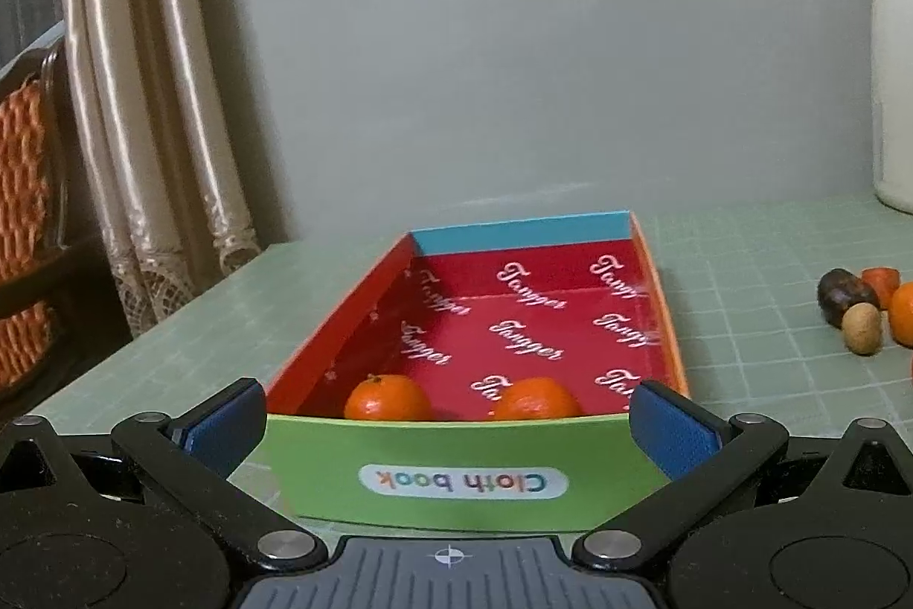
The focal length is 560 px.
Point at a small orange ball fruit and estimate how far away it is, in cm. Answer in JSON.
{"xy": [534, 399], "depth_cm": 22.5}
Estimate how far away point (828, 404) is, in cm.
21.9
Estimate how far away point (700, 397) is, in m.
0.256
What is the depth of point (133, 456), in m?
0.077
